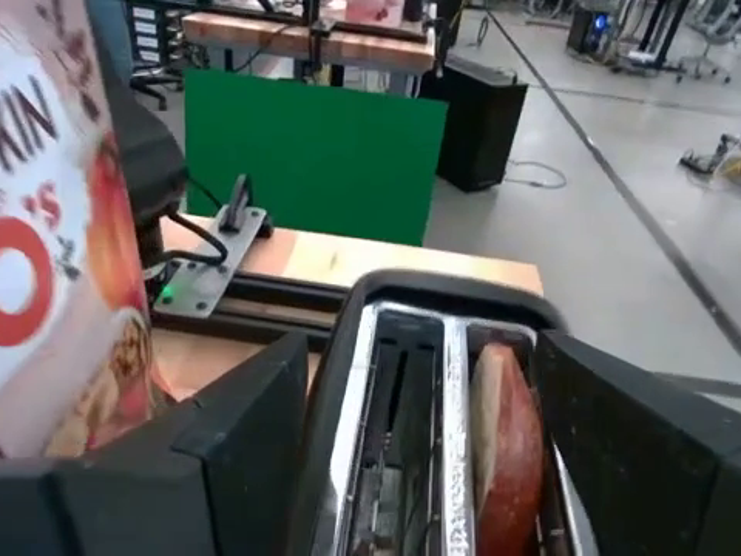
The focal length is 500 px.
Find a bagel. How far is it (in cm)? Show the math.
Position in the image: (508, 448)
Edges: (473, 448), (542, 448)
Apparent size = 542 - 473 = 69 px
Real size ~ 2.6 cm
Distance = focal length * real size / apparent size = 500 * 2.6 / 69 = 18.8 cm
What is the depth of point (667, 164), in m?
3.305
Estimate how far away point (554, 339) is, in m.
0.100
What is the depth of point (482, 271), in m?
0.565
